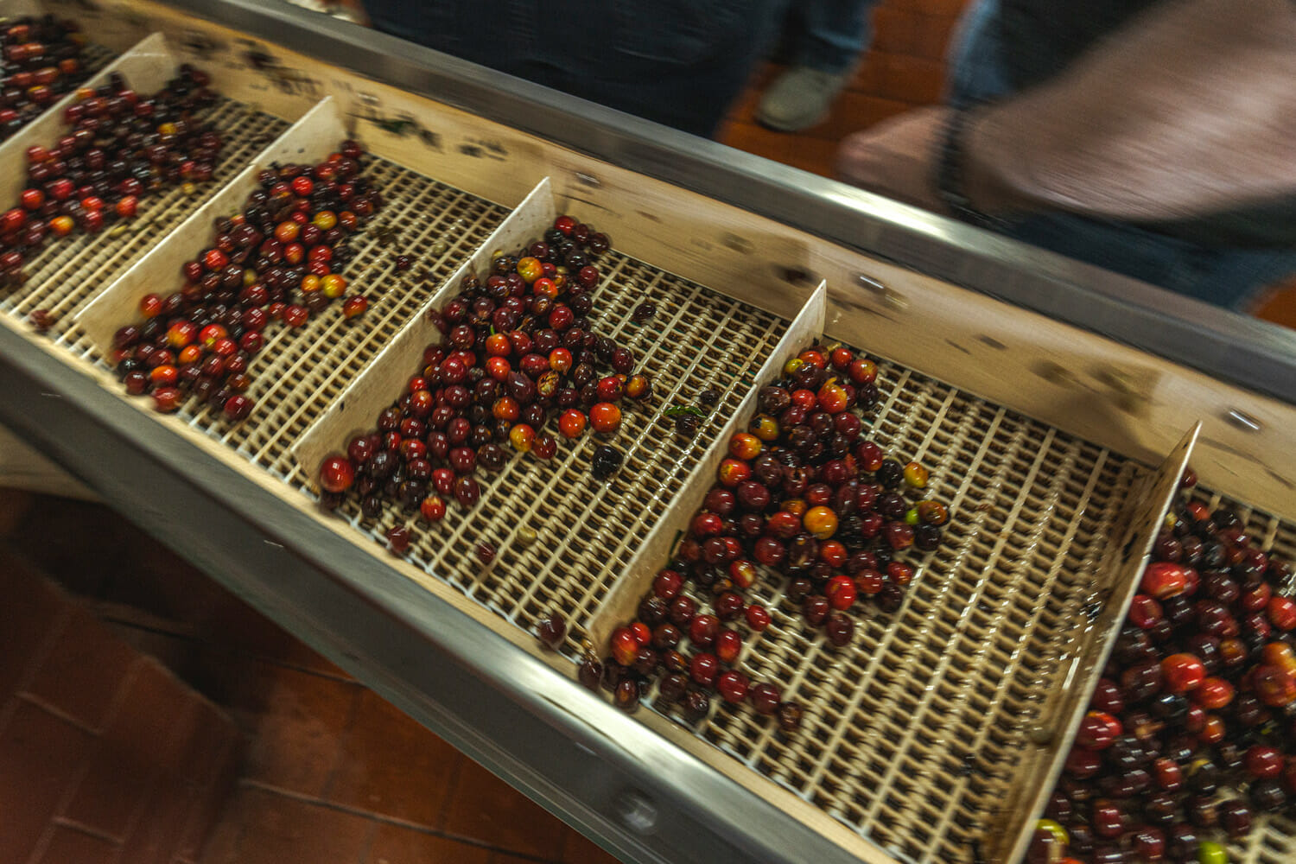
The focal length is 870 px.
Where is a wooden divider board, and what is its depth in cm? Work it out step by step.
Location: (700, 479)
Opposite edges: (594, 643), (827, 288)
Apparent span = sqrt((827 - 594)^2 + (643 - 288)^2) = 425 px
Actual span: about 24.0 cm
Distance from the camera = focal length * actual span / apparent span = 870 * 24.0 / 425 = 49.1 cm
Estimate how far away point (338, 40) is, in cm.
59.1
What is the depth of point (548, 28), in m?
0.643
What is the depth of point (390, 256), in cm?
64.0
